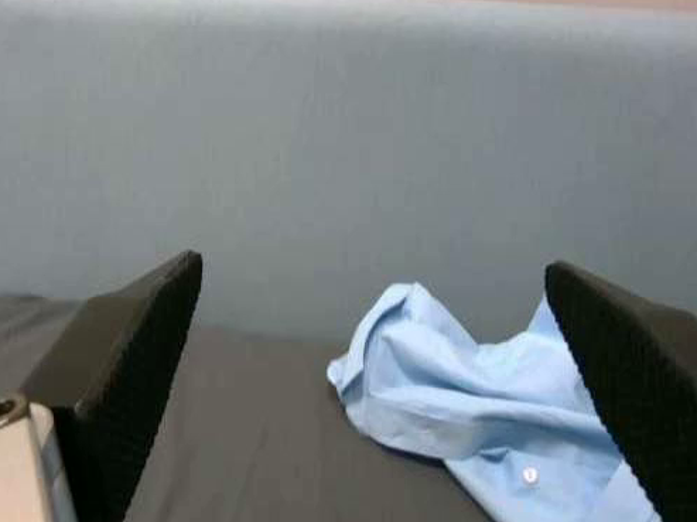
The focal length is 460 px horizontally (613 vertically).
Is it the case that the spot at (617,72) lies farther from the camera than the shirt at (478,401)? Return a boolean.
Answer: True
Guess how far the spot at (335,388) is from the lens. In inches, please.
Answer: I'd estimate 20.3 inches.
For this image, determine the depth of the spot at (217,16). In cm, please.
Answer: About 60.8 centimetres from the camera.
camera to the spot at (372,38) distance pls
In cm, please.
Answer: Roughly 60.9 centimetres.
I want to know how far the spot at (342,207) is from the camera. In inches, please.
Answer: 26.2 inches, roughly.
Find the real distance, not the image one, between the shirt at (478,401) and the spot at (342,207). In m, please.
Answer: approx 0.310 metres
